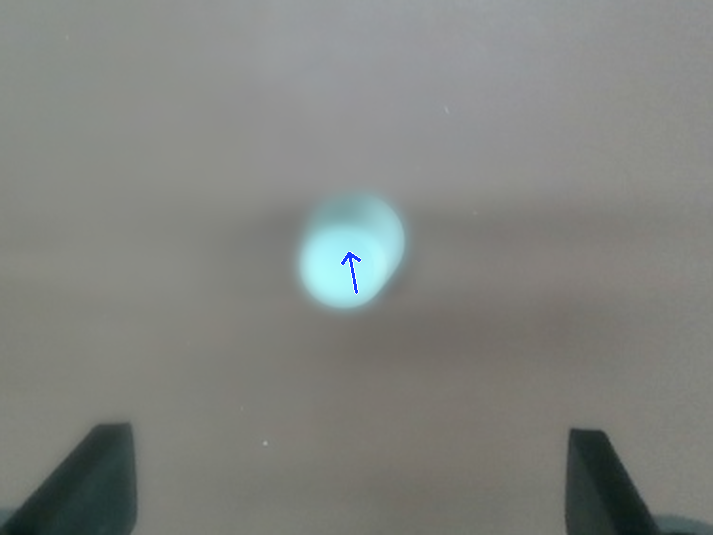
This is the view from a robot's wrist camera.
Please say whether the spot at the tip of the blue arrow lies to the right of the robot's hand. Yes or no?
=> no
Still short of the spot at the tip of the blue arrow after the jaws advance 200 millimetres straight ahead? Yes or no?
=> yes
